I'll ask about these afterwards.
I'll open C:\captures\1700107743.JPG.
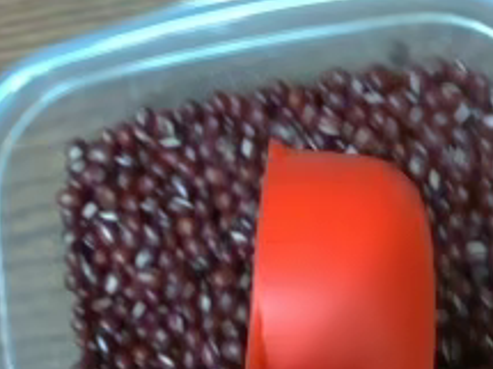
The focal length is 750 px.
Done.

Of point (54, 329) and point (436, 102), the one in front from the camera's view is point (436, 102).
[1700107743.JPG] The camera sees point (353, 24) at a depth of 0.180 m.
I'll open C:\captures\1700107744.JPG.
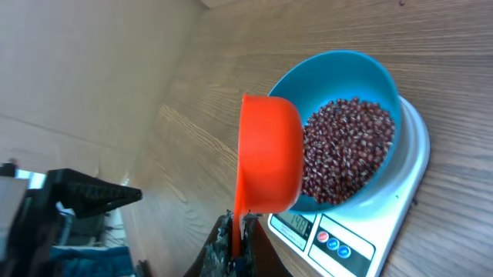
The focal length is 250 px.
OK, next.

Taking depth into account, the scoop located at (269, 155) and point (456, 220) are 0.226 m apart.
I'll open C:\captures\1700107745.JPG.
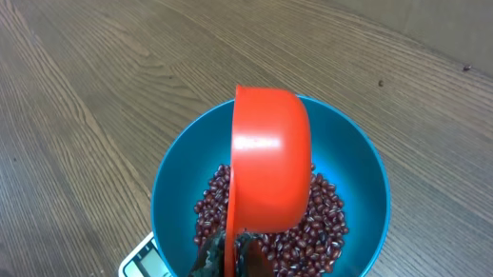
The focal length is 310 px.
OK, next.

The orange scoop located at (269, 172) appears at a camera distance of 0.102 m.
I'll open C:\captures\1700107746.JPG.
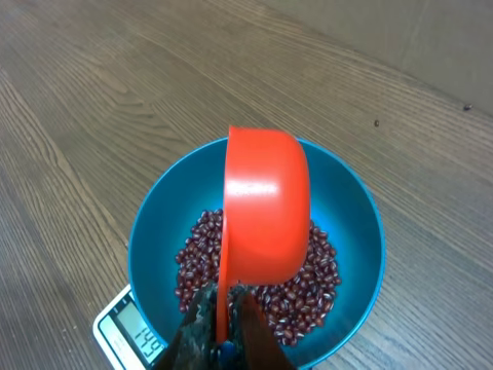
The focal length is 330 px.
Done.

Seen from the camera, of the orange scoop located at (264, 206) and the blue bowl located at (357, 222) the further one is the blue bowl.
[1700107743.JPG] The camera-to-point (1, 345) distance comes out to 0.189 m.
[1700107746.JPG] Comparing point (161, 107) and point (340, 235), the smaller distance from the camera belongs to point (340, 235).
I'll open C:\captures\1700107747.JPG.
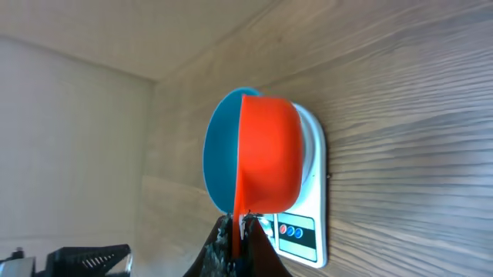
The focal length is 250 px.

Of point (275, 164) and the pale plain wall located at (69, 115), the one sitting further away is the pale plain wall located at (69, 115).
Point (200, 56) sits 0.708 m from the camera.
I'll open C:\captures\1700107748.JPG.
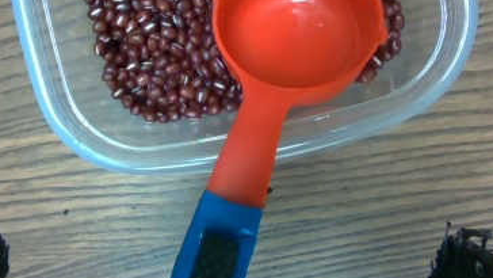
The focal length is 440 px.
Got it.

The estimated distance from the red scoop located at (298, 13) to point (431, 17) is 0.077 m.
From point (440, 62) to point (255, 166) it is 0.073 m.
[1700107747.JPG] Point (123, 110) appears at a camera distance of 0.982 m.
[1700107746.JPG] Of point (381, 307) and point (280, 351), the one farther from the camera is point (381, 307).
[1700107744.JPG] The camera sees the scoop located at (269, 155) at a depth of 0.102 m.
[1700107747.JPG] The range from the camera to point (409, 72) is 0.268 m.
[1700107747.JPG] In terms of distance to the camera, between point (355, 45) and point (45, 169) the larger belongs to point (45, 169).
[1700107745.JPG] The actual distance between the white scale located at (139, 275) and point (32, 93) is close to 0.356 m.
